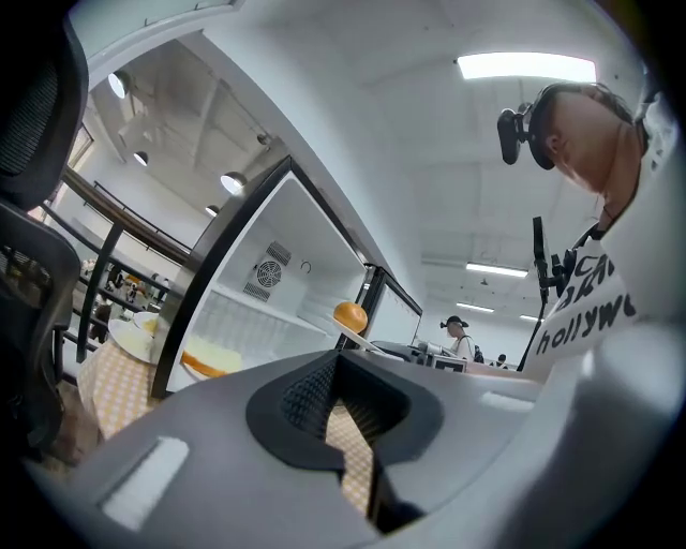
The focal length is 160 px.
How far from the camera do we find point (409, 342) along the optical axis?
2.204 ft

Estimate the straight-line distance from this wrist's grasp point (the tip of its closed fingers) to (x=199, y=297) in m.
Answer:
0.208

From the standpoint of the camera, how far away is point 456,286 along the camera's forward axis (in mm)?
4594

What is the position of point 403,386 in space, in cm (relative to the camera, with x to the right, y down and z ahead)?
(2.8, 5.2, 6.3)

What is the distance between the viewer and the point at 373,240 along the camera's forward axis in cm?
210.2

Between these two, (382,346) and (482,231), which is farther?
(482,231)

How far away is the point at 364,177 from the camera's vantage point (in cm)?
172.1

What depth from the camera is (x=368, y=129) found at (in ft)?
5.272

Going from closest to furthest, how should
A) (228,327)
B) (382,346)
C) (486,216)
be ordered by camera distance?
(382,346) → (228,327) → (486,216)

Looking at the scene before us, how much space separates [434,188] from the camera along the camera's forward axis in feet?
8.277

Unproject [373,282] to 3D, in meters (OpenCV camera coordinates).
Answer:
(0.097, 0.028, 0.502)

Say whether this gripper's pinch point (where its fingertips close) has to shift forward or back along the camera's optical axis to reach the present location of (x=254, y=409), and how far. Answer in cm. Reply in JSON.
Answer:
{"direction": "back", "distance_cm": 6.5}

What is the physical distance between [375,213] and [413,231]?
166.9cm

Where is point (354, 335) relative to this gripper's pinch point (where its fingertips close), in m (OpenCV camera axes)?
(0.013, 0.062, 0.183)

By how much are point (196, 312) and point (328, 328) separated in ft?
1.220

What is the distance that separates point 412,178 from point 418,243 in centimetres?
162.6

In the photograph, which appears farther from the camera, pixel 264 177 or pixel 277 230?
pixel 277 230

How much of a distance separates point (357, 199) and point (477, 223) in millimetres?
2753

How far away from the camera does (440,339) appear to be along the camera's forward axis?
4880mm

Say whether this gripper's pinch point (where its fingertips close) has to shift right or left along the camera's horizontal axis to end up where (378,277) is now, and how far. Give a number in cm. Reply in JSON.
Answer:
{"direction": "right", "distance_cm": 10.6}

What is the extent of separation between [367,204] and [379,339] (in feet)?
5.591

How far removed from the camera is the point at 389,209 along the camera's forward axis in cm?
229.3

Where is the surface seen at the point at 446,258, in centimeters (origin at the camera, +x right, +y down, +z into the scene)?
(282.8, -40.4, 397.4)

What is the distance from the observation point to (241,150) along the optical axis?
2.495 metres

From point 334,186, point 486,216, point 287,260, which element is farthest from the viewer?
point 486,216

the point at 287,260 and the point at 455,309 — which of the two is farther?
the point at 455,309

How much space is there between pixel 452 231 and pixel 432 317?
3.451m
